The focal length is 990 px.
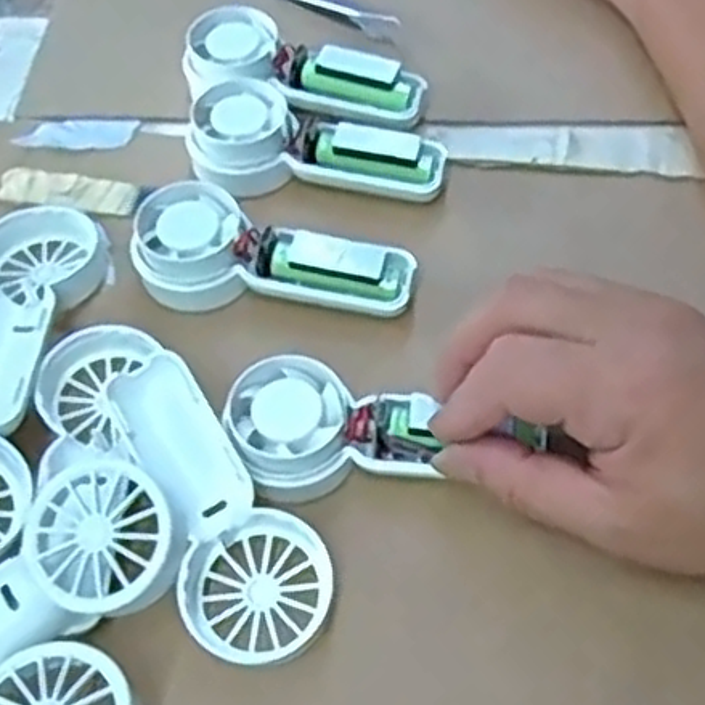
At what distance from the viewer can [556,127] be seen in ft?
1.470

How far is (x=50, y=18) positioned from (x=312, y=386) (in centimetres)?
28.3

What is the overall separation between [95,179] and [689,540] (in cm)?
29.1

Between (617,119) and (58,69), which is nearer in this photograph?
(617,119)

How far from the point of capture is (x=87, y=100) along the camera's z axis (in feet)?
1.587

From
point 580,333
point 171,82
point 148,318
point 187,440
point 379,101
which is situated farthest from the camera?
point 171,82

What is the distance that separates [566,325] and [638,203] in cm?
14.2

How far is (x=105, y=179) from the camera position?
0.440 meters

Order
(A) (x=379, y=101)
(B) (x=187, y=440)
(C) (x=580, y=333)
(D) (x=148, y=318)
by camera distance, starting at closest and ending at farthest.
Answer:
(C) (x=580, y=333) → (B) (x=187, y=440) → (D) (x=148, y=318) → (A) (x=379, y=101)

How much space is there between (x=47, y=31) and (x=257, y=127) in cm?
15.9

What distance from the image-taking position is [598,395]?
284 mm

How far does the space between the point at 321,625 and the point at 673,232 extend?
21.8cm

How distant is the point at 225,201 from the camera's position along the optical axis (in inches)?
15.68

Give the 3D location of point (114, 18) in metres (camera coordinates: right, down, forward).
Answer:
(-0.120, -0.170, 0.512)

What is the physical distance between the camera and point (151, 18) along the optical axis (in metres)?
0.511

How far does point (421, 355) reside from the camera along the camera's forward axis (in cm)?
38.1

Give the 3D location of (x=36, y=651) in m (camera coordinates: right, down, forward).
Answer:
(-0.094, 0.089, 0.300)

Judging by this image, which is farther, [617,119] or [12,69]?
[12,69]

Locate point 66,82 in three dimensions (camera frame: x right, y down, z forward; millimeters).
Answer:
(-139, -131, 491)

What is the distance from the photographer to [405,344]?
1.270 feet

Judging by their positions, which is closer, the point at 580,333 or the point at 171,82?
the point at 580,333

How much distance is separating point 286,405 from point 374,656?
0.290ft

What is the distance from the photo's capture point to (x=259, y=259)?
38.6cm
